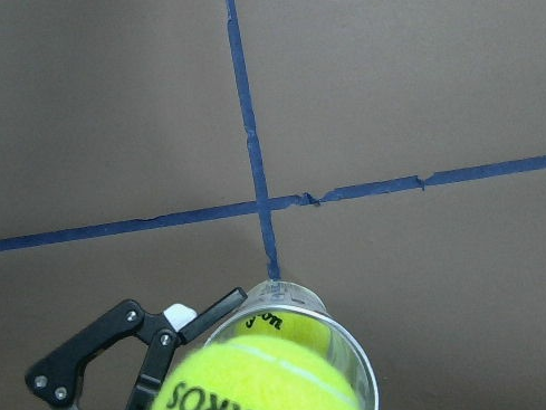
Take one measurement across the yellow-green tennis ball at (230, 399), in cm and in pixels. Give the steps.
True size ≈ 6.1 cm
Edge pixels: (154, 399), (355, 399)
Apparent size = 355 − 154 = 201 px
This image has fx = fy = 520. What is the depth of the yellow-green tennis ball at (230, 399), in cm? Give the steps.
Distance = focal length × true size / apparent size = 520 × 6.1 / 201 = 15.8 cm
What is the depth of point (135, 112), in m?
0.442
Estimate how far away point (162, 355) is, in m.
0.235
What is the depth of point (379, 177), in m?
0.416
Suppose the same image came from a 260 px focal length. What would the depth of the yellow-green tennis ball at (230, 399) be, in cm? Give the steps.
Distance = focal length × true size / apparent size = 260 × 6.1 / 201 = 7.9 cm
